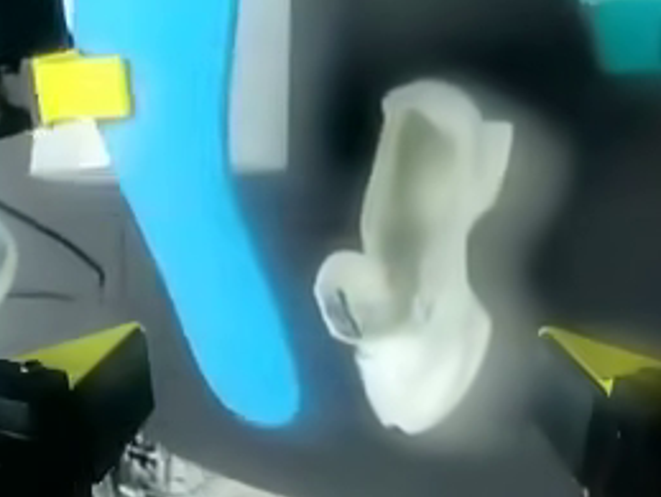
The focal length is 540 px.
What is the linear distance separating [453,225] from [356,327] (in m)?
0.107

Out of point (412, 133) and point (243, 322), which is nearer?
point (243, 322)

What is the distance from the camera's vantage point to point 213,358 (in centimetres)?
21.5

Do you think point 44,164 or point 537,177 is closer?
point 537,177

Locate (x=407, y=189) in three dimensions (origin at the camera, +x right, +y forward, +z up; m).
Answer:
(0.056, 0.390, 0.042)

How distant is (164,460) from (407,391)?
168.6 centimetres

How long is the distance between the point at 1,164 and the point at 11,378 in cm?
106.0

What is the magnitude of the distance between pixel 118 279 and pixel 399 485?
0.455 meters

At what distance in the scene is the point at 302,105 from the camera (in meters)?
0.537

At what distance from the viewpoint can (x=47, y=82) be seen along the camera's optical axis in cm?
17.2

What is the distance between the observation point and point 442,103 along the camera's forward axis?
367 millimetres

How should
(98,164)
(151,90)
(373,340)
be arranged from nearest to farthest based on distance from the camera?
(151,90) → (373,340) → (98,164)

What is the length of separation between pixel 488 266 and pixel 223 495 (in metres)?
1.590

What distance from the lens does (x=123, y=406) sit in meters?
0.106

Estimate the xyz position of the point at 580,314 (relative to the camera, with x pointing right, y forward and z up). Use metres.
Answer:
(0.200, 0.405, -0.061)

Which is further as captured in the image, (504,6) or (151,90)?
(504,6)

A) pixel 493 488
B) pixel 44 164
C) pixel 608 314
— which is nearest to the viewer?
pixel 608 314

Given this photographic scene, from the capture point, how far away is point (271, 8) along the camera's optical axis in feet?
1.684

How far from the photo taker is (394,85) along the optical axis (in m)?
0.481

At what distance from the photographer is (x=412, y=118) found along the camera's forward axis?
0.362 metres

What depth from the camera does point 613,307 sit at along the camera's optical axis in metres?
0.390

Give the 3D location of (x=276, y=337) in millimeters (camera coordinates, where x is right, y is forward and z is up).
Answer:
(-20, 200, -34)

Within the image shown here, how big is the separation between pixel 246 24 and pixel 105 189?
365 millimetres
